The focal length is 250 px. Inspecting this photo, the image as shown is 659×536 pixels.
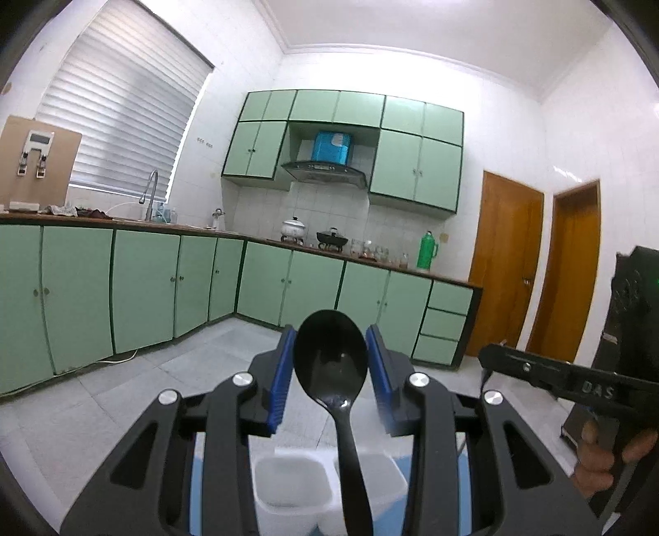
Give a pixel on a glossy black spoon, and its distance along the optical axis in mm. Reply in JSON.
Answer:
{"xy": [330, 358], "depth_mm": 108}

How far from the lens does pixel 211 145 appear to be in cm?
206.7

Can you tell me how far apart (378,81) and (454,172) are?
159.1 centimetres

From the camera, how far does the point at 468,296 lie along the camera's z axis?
1836mm

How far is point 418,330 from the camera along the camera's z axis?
1.944m

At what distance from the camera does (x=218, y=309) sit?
1979mm

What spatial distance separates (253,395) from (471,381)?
223.5cm

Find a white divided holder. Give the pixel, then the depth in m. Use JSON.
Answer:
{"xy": [288, 482], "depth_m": 0.184}

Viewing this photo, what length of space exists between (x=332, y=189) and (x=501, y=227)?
1868mm

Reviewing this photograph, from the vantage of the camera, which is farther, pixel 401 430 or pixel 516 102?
pixel 516 102

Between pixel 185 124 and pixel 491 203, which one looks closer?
pixel 185 124

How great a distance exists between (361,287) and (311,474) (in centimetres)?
185.8

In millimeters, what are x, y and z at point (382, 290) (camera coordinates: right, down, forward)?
(413, 160, 1991)

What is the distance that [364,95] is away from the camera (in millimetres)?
1996

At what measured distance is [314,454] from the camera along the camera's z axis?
21.7 cm

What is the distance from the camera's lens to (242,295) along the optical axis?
2.273 metres

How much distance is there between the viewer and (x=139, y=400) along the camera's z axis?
2.616ft

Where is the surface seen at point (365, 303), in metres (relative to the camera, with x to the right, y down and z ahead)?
(0.279, 0.269, 2.028)

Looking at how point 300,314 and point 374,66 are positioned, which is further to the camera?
point 374,66
